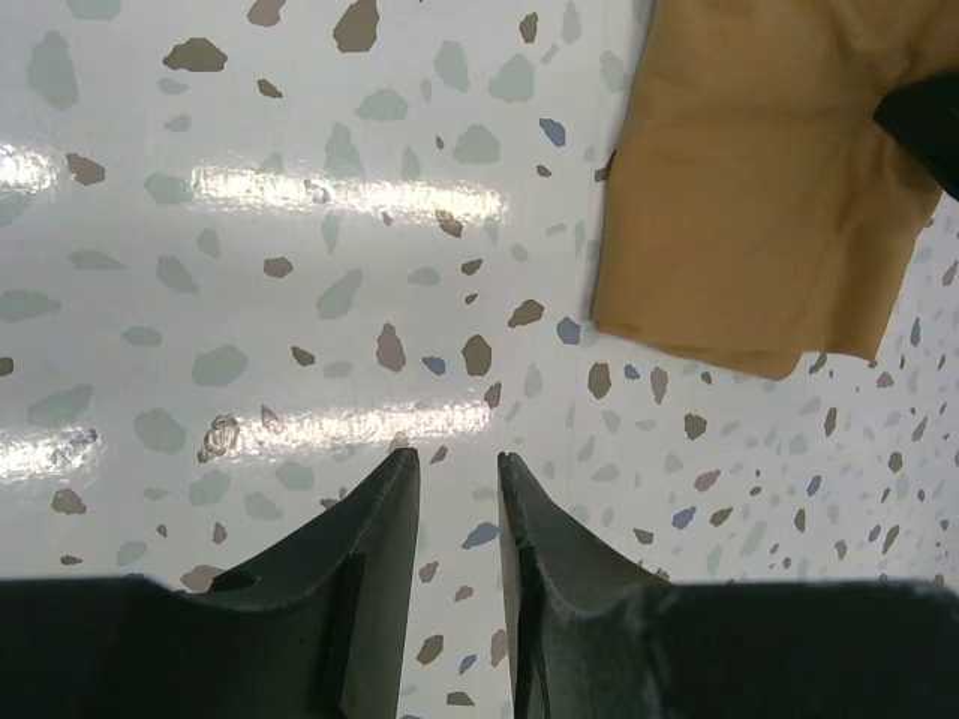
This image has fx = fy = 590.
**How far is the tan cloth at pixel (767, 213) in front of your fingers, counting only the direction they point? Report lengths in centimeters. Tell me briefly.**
Something like 18.1 cm.

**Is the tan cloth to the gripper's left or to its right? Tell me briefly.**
Easy: right.

